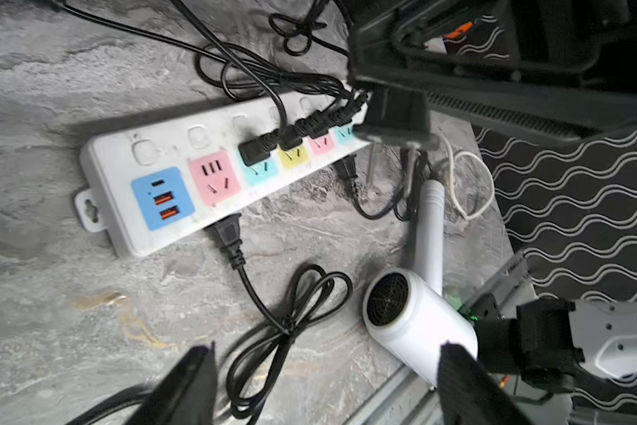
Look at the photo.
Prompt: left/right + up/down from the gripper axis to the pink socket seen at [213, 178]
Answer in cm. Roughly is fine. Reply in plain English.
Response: To center the pink socket seen at [213, 178] on the tool axis, the gripper moves 9 cm to the left and 5 cm down.

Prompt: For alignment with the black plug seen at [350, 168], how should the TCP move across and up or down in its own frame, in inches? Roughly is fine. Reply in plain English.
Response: In the gripper frame, pointing the fingers straight at the black plug seen at [350, 168] calls for a shift of 1 in to the right and 4 in down.

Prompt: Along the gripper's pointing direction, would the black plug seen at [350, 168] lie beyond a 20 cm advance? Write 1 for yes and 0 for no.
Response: 1

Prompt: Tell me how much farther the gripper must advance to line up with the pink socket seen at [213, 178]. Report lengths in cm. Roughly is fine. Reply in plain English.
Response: The axial distance from the jaws to the pink socket seen at [213, 178] is 18 cm.

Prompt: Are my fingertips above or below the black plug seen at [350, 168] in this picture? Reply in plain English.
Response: In the picture, the fingertips are below the black plug seen at [350, 168].

